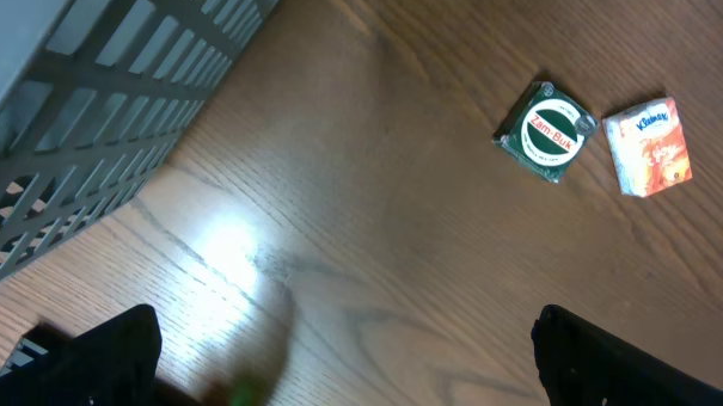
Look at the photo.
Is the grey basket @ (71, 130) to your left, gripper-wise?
Yes.
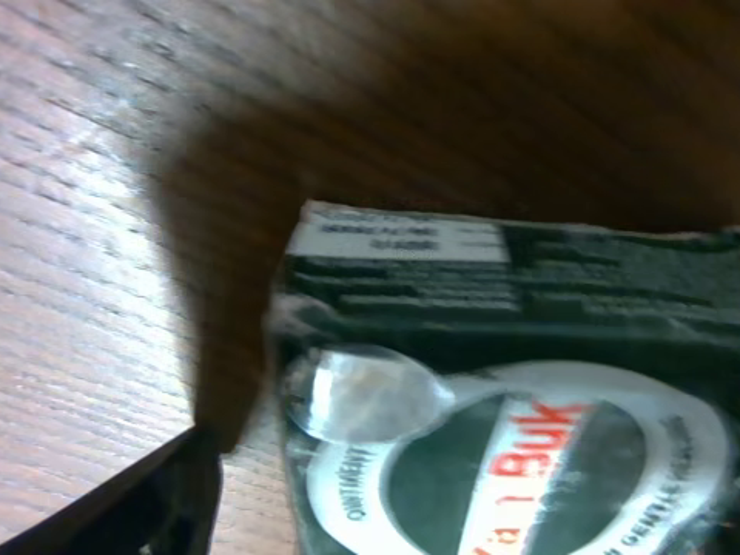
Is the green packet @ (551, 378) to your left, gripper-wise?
No.
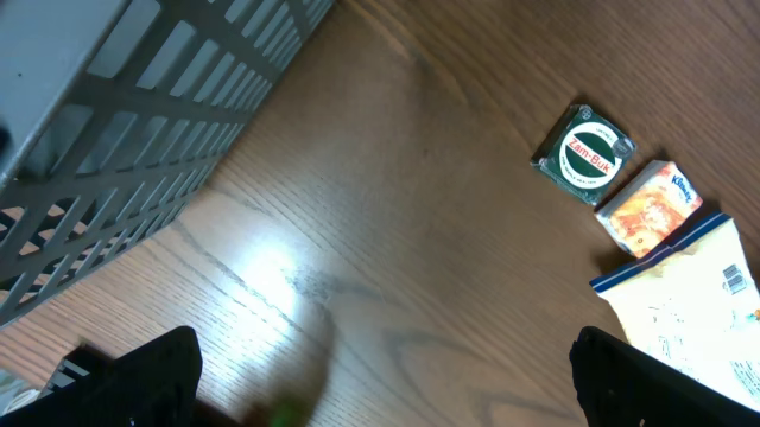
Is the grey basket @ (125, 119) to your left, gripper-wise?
Yes.
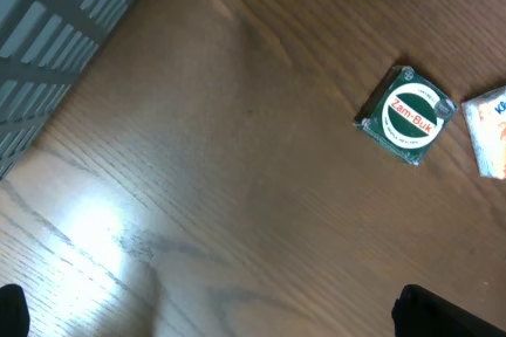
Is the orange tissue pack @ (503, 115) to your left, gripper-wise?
No.
